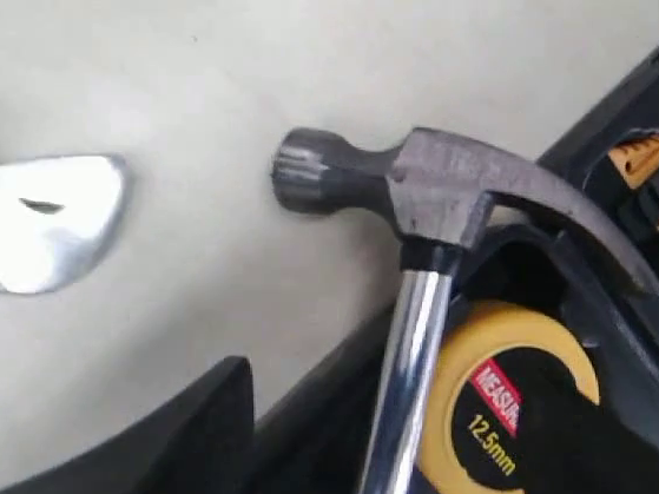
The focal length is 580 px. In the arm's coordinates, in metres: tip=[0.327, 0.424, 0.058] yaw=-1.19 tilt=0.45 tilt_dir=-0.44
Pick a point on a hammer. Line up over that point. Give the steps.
Hammer: pixel (452, 195)
Where the gripper would land: (326, 375)
Error right in the picture ≈ 0.018 m
Error up in the picture ≈ 0.048 m
Picture right, in the arm's axes = (cos(yaw), sin(yaw)) = (cos(-1.19), sin(-1.19)) = (0.372, -0.928)
Picture up, in the arm's axes = (-sin(yaw), cos(yaw)) = (0.928, 0.372)
Move = error right × picture right + error up × picture up = 0.018 × (0.372, -0.928) + 0.048 × (0.928, 0.372) = (0.051, 0.001) m
Target = tip + move = (0.327, 0.424) + (0.051, 0.001) = (0.378, 0.425) m
Distance to move = √(0.051² + 0.001²) = 0.051 m
Lined up before the move (within 0.02 m)? 0.051 ≥ 0.02, so no
